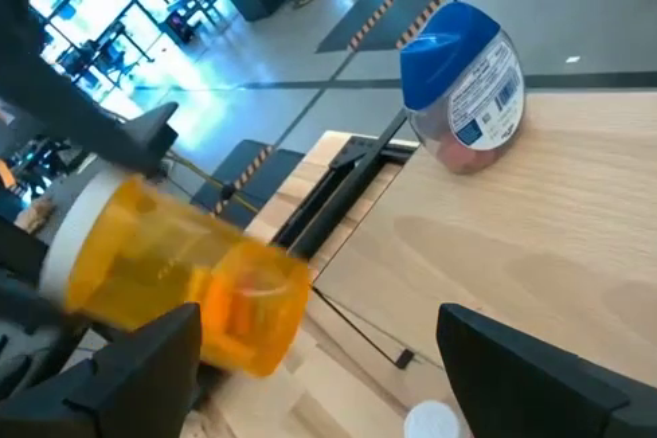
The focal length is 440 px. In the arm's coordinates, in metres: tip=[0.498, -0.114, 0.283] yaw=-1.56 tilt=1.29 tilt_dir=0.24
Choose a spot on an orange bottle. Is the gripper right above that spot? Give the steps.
Orange bottle: pixel (179, 274)
Going straight down, the gripper lands: below the image
Gap right in the image ~ -0.035 m
Gap up in the image ~ 0.020 m
Image right, in the arm's axes = (cos(yaw), sin(yaw)) = (cos(-1.56), sin(-1.56)) = (0.011, -1.000)
Image up, in the arm's axes = (-sin(yaw), cos(yaw)) = (1.000, 0.011)
Move = gap right * image right + gap up * image up = -0.035 * (0.011, -1.000) + 0.020 * (1.000, 0.011) = (0.020, 0.035) m
New position = tip + move = (0.498, -0.114) + (0.020, 0.035) = (0.518, -0.079) m
Distance to move = sqrt(0.020**2 + 0.035**2) = 0.040 m
Lined up (within 0.02 m)? 0.040 >= 0.02, so no
